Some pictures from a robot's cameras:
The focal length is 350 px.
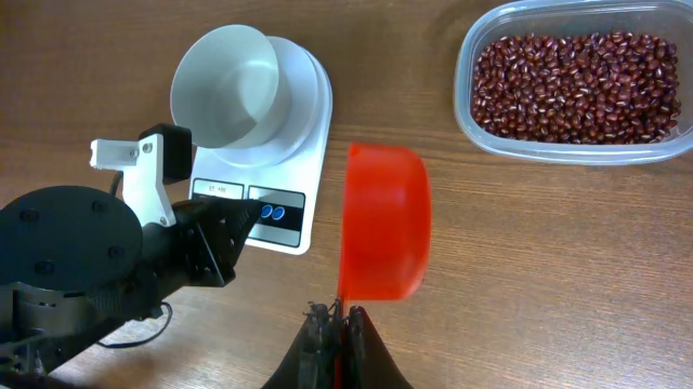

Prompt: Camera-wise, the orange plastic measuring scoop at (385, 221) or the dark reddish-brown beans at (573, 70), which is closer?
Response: The orange plastic measuring scoop.

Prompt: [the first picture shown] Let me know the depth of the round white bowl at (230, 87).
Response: 37.4 centimeters.

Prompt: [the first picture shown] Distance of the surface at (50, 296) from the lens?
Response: 15.0 centimeters.

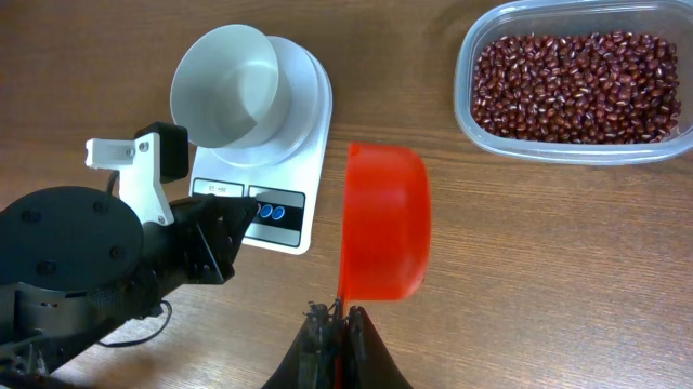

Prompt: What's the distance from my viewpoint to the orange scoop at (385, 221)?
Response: 9.4 centimeters.

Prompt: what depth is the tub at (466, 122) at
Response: 25.8 centimeters.

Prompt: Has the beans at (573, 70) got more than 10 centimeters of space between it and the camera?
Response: Yep.

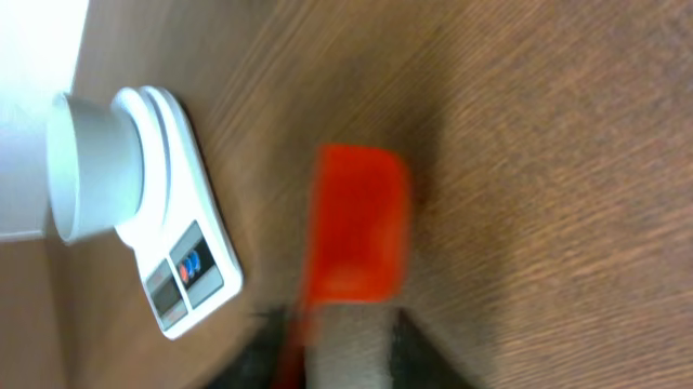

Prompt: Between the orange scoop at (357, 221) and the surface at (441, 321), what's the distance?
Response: 7.3 centimeters.

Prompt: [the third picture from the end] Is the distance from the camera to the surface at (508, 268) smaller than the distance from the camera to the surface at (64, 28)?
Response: Yep.

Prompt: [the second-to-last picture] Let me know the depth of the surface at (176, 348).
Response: 39.9 centimeters.

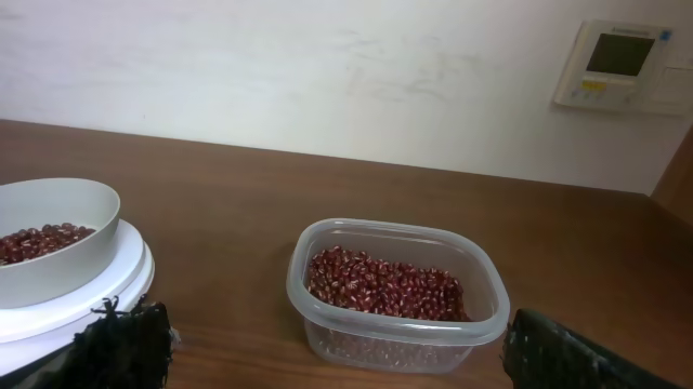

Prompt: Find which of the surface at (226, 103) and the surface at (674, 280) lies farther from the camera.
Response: The surface at (226, 103).

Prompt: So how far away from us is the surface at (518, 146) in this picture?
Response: 60.2 centimeters.

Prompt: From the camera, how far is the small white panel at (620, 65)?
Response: 51.8 centimeters.

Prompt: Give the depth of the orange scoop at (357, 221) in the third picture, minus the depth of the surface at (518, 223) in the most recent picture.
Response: -38.0 centimeters.

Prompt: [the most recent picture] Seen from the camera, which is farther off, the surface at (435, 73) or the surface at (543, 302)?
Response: The surface at (435, 73).

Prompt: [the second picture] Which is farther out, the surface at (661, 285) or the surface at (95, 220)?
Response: The surface at (661, 285).

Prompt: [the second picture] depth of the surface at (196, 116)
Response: 35.2 centimeters.

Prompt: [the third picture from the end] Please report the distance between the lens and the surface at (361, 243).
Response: 9.3 centimeters.

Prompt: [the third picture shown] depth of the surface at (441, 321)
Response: 15.5 centimeters.

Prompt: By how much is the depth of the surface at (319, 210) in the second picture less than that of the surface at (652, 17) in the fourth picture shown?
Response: 12.7 centimeters.

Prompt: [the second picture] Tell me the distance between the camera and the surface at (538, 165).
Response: 30.6 centimeters.

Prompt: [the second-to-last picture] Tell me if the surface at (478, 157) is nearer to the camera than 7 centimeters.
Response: Nope.

